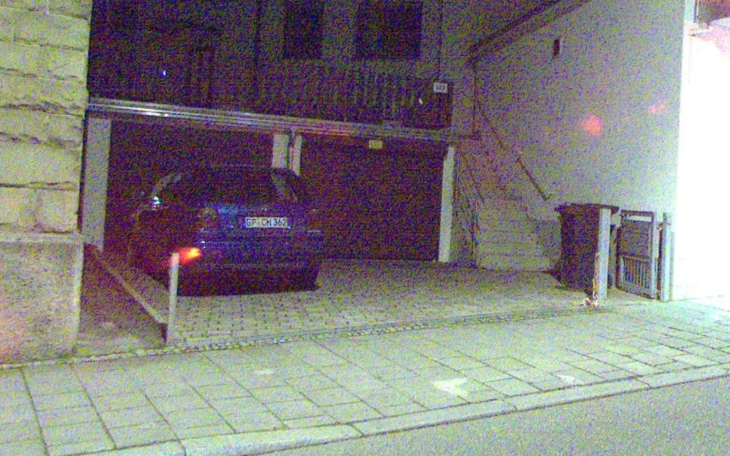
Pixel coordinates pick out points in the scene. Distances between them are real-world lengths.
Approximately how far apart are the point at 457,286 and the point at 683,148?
310 cm

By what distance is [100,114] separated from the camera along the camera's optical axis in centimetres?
1210

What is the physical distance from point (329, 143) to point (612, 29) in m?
5.15

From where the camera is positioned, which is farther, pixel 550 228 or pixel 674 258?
pixel 550 228

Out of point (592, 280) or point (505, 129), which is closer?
point (592, 280)

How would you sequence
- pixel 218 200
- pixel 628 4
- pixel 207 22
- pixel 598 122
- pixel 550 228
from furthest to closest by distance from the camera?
pixel 207 22
pixel 550 228
pixel 598 122
pixel 628 4
pixel 218 200

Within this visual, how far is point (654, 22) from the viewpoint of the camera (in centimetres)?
907

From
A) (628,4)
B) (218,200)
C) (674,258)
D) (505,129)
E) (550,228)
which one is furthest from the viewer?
(505,129)

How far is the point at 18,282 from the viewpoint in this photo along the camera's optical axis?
5638mm

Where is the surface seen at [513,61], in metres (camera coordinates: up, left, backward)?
(2.99, -2.79, -13.93)

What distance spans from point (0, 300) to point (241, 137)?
7423 mm

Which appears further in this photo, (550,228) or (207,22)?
(207,22)

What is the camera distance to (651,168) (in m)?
9.02

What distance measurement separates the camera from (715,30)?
29.0 feet

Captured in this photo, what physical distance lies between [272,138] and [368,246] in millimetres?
2453

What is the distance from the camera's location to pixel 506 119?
559 inches

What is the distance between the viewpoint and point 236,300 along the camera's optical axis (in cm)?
809

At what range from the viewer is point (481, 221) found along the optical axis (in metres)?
12.9

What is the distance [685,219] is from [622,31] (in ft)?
8.86

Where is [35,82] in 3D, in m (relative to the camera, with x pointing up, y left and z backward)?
(1.01, 2.34, -5.61)

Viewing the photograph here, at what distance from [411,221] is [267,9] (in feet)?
27.3

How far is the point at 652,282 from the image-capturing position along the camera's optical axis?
9.02 meters

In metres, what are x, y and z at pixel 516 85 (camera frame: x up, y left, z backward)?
(2.52, -2.82, -13.78)
